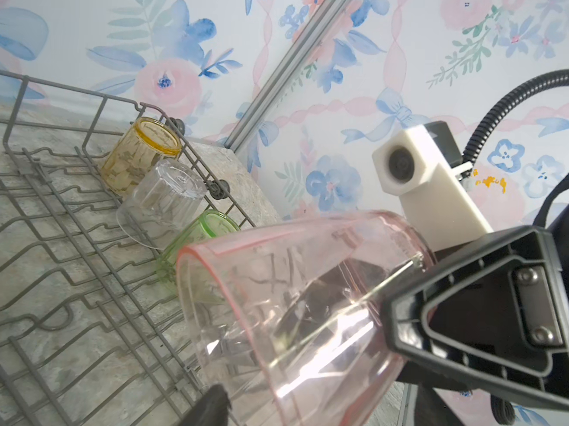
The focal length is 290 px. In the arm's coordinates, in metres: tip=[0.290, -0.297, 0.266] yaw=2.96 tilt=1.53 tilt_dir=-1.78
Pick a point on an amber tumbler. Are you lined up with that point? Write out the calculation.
Amber tumbler: at (142, 154)
Going straight down, the gripper lands: below the image
Offset right in the image ≈ -0.165 m
Offset up in the image ≈ 0.331 m
Image right, in the arm's axes = (cos(yaw), sin(yaw)) = (cos(2.96), sin(2.96)) = (-0.984, 0.181)
Image up, in the arm's axes = (-sin(yaw), cos(yaw)) = (-0.181, -0.984)
Move = offset right × image right + offset up × image up = -0.165 × (-0.984, 0.181) + 0.331 × (-0.181, -0.984) = (0.102, -0.356) m
Goal = tip + move = (0.290, -0.297) + (0.102, -0.356) = (0.392, -0.653) m
Length of the move = √(0.102² + (-0.356)²) = 0.370 m
Lined up (within 0.02 m)? 0.370 ≥ 0.02, so no
